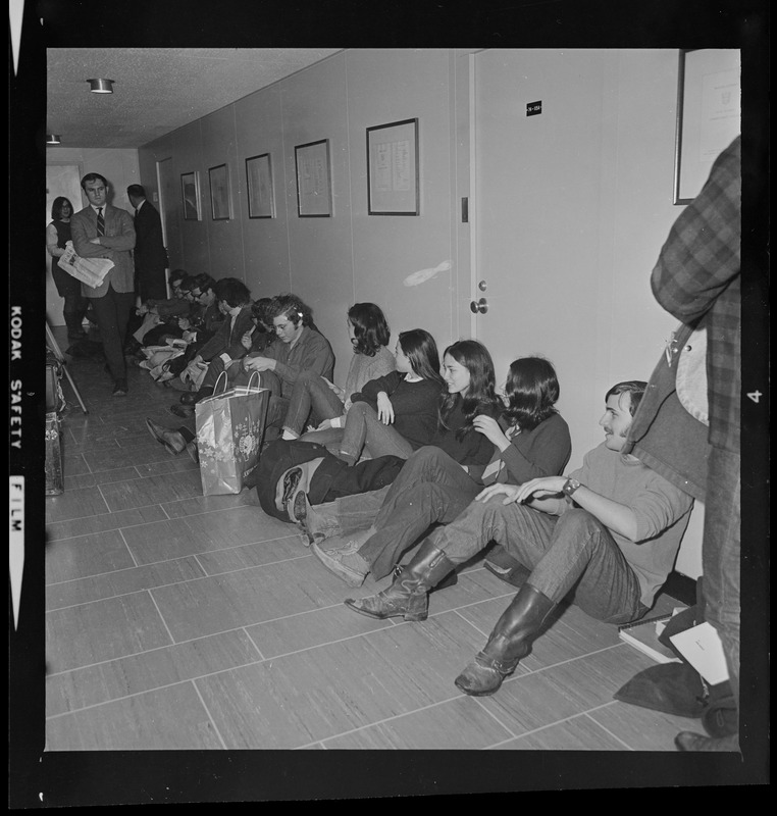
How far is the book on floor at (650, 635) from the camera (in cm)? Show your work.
Endpoints: (618, 629), (678, 658)
Real size ≈ 18.2 cm
Apparent size = √((678 - 618)² + (658 - 629)²) = 67 px
Focal length ≈ 760 px
Distance from the camera = focal length · real size / apparent size = 760 · 18.2 / 67 = 206.4 cm
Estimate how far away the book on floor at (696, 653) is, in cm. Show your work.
Endpoints: (690, 628), (714, 685)
Real size ≈ 15.0 cm
Apparent size = √((714 - 690)² + (685 - 628)²) = 62 px
Distance from the camera = focal length · real size / apparent size = 760 · 15.0 / 62 = 183.9 cm
